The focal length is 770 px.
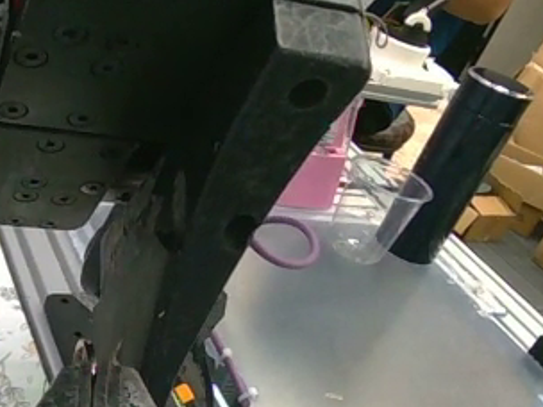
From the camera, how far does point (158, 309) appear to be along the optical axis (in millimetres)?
160

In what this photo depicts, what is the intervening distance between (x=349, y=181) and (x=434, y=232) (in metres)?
0.179

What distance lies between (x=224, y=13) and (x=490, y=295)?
82.8 centimetres

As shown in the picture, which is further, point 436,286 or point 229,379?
point 436,286

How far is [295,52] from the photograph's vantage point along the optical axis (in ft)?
0.440

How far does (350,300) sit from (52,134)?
25.39 inches

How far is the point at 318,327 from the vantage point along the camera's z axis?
72.4cm

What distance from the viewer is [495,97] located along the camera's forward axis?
839 mm

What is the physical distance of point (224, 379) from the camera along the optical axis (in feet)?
1.957

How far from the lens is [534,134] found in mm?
3862

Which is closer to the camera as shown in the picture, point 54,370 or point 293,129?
point 293,129

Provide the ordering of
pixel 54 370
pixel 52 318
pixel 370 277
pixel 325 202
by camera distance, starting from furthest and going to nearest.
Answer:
pixel 325 202
pixel 370 277
pixel 52 318
pixel 54 370

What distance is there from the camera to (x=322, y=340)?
706 mm

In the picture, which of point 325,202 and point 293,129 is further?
point 325,202

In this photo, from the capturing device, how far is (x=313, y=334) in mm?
708

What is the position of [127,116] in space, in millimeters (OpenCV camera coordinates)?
(-30, -18, 161)

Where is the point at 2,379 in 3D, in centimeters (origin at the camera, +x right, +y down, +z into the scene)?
(-18.6, 12.2, 50.4)

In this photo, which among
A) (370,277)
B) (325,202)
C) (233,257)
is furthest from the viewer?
(325,202)

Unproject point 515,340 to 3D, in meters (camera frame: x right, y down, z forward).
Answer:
(0.246, 0.144, 0.849)

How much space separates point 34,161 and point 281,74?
6.6 cm

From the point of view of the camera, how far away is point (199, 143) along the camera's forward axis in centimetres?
15.1

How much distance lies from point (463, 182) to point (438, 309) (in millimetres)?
137

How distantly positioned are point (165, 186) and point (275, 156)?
0.027 m
